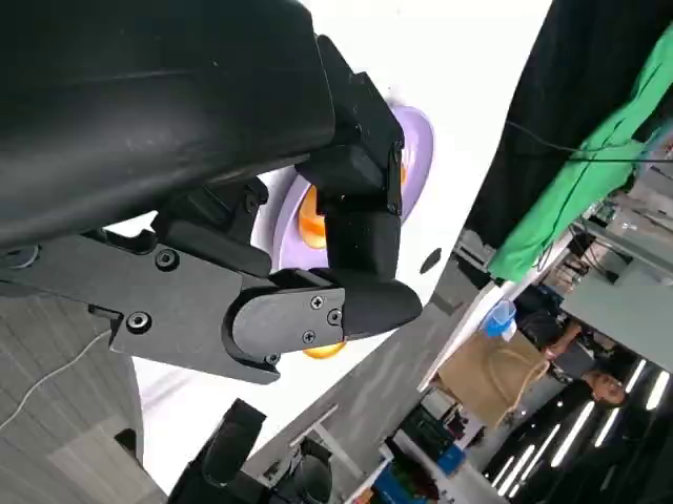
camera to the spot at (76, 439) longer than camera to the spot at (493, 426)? Yep.
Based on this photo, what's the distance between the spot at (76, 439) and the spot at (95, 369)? About 0.35 metres.
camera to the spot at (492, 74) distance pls About 0.45 metres.
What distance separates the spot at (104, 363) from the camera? About 1.27 metres.
